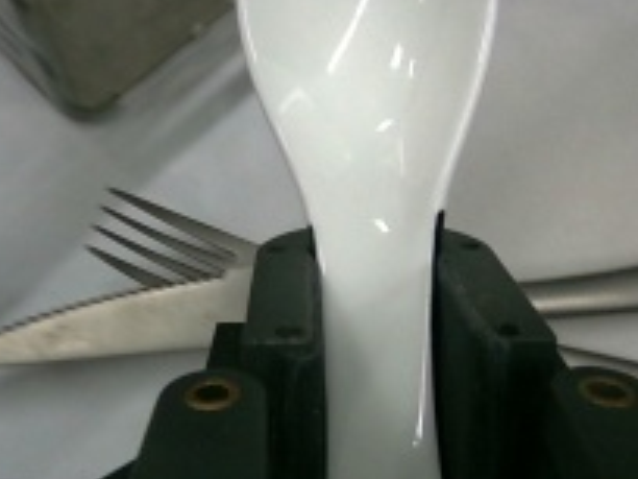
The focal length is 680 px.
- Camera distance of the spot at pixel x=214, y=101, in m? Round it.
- ~0.21 m
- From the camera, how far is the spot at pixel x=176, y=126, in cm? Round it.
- ~20 cm
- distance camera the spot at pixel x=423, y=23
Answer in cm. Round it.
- ~9 cm
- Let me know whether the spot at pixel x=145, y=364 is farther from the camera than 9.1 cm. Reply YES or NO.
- YES
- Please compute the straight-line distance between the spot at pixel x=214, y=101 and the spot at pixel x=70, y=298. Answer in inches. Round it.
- ~3 in
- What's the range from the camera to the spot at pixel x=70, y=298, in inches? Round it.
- ~7 in
